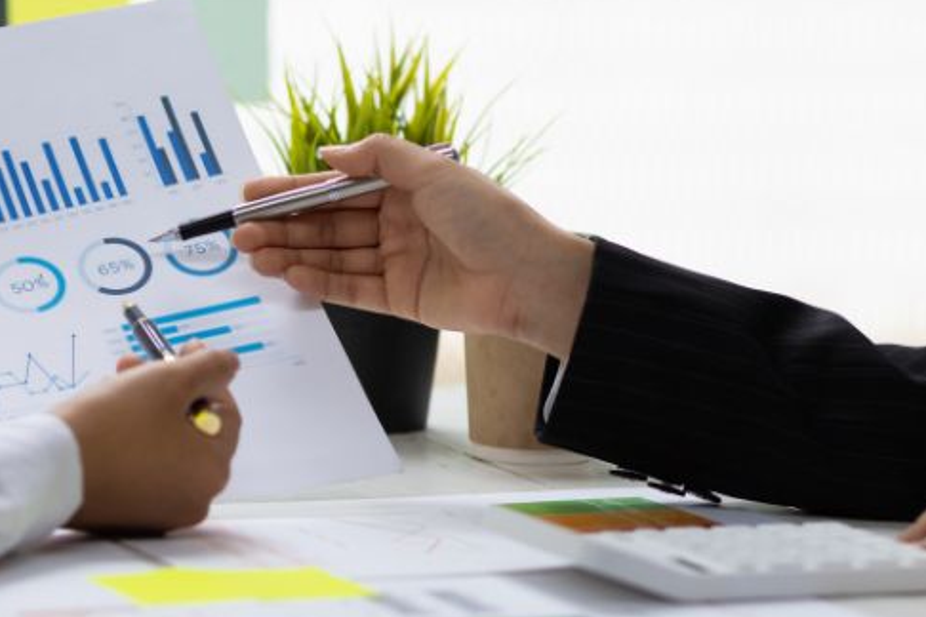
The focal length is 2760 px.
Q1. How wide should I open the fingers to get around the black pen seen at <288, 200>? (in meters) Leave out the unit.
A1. 0.01

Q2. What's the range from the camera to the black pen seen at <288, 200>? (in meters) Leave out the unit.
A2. 1.31

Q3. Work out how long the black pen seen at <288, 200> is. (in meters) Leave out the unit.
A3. 0.15

